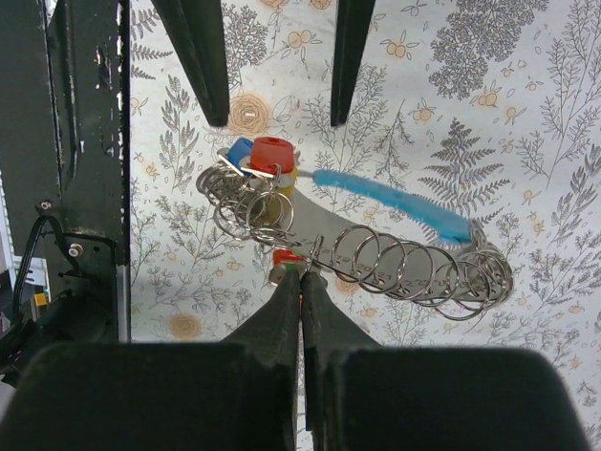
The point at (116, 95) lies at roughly thirty-four centimetres from the camera.
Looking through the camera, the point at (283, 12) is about thirty-one centimetres away.
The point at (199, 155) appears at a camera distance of thirty-six centimetres.
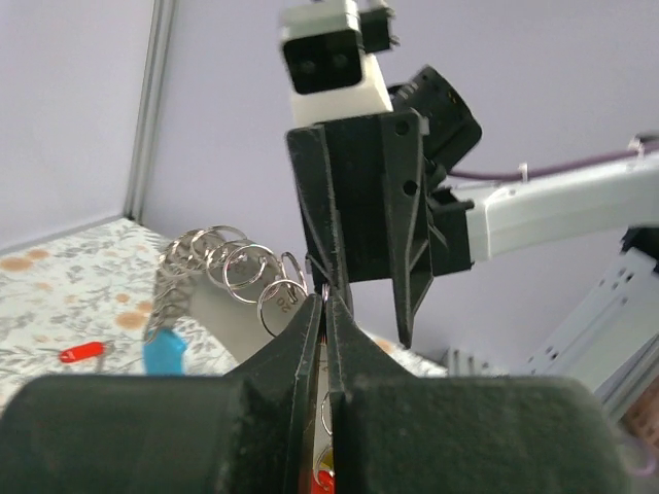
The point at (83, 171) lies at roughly seventy-three centimetres from the camera.
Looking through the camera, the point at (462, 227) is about thirty-two centimetres away.
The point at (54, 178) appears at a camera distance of sixty-seven centimetres.
